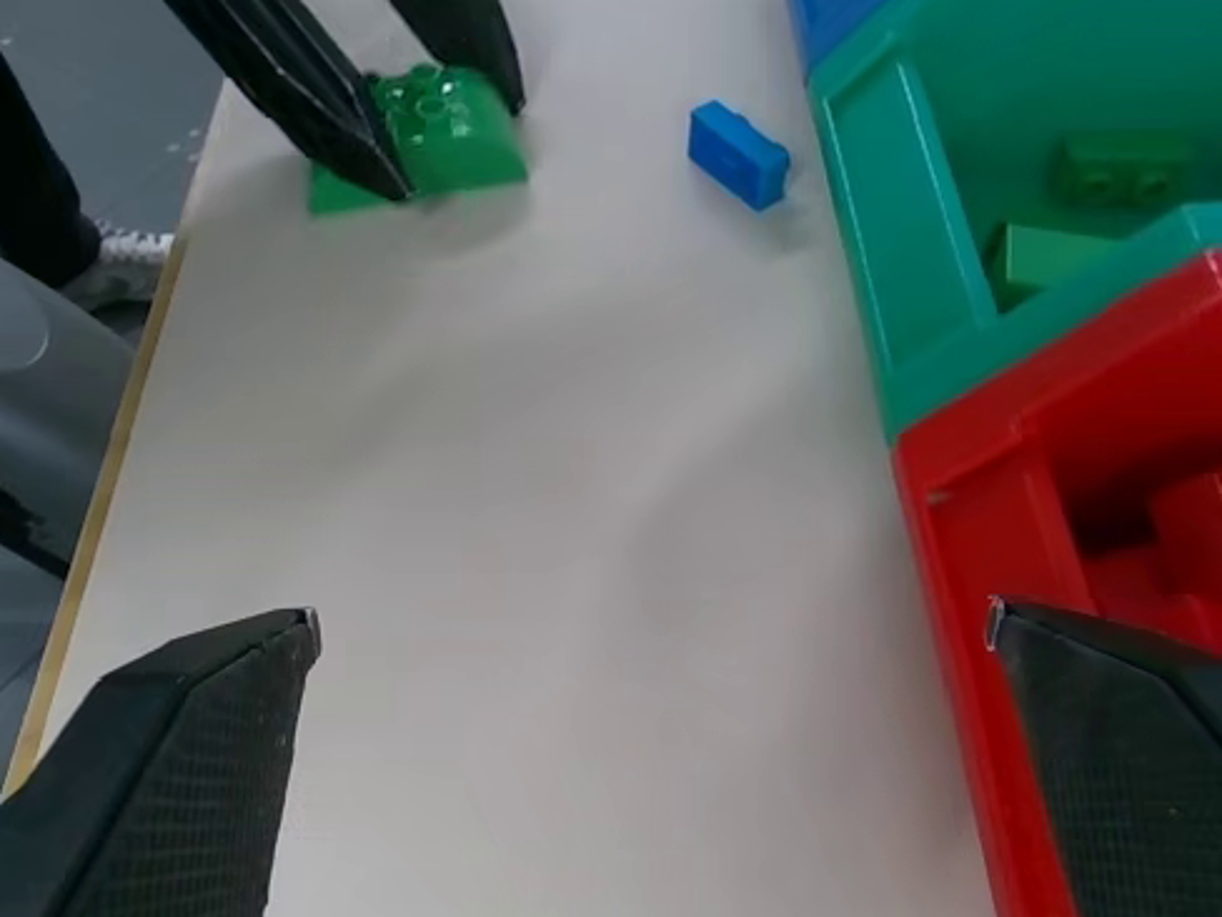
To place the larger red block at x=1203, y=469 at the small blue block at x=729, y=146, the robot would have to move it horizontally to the left in the image.
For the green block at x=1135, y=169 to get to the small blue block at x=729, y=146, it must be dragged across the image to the left.
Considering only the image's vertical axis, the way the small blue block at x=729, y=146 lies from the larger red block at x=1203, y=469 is up.
